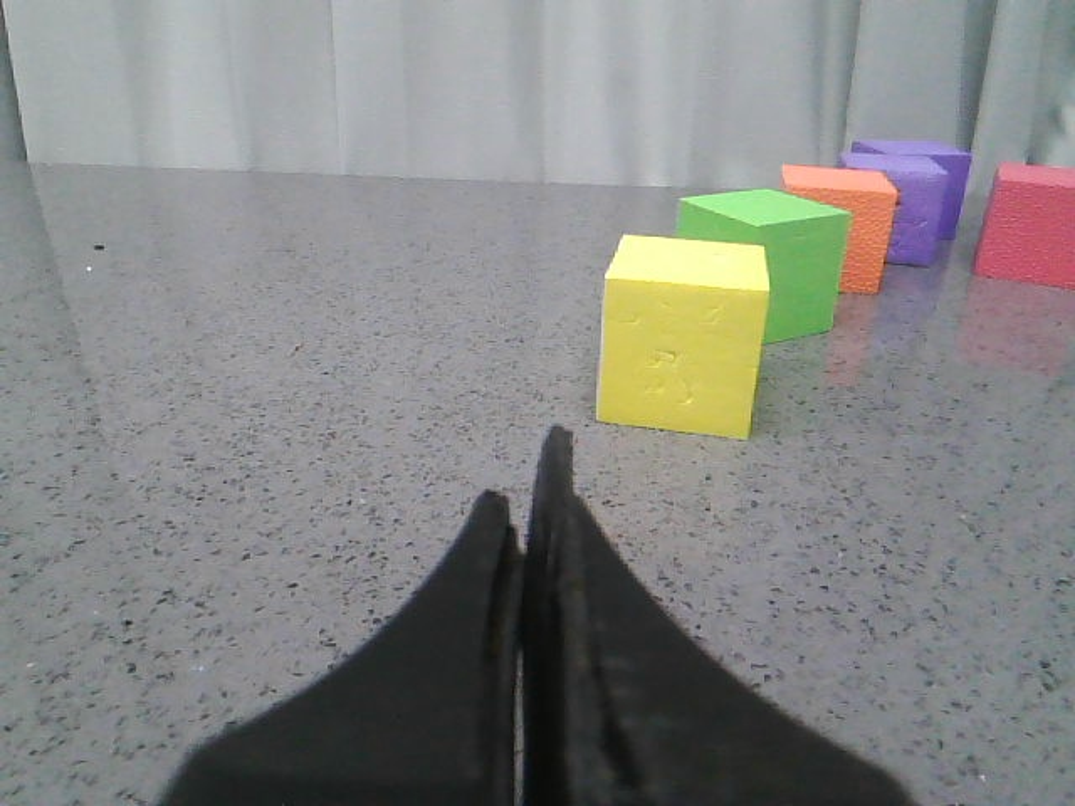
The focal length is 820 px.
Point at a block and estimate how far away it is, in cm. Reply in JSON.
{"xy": [684, 301], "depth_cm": 30.3}
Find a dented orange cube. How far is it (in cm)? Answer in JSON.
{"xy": [864, 193], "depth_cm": 45.9}
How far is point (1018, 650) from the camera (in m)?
0.220
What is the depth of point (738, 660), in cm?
21.4
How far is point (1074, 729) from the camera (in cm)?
19.6
